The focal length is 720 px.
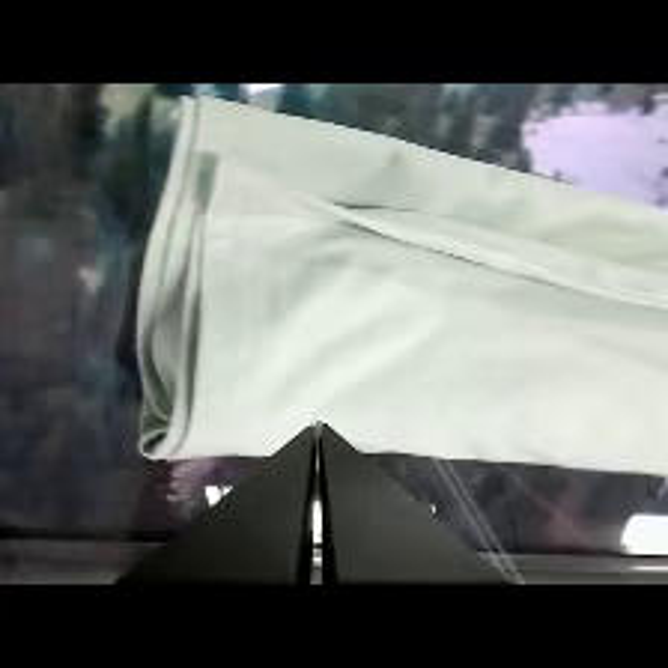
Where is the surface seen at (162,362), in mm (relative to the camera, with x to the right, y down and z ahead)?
(-65, 7, 314)

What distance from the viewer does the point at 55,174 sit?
0.273 m

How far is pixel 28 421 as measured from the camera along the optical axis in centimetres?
32.5

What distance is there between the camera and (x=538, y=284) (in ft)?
1.103

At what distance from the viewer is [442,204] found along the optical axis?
1.001 feet

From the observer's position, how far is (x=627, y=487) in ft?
1.369

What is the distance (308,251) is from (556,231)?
11.3 cm

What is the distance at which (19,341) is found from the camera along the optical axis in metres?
0.305

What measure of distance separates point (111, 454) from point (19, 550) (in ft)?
0.244

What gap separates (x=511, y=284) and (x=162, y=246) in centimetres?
16.0

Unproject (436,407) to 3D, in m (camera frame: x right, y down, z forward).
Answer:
(0.063, 0.031, 0.359)

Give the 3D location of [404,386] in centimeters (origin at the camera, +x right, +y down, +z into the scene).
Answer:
(4.5, 2.0, 35.0)

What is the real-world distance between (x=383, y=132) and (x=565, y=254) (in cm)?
10.7

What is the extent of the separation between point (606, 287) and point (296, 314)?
15.0cm

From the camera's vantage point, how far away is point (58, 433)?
33.1 cm

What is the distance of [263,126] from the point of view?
273mm

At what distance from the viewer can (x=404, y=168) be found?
0.291 metres

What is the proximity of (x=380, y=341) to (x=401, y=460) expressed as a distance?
80mm
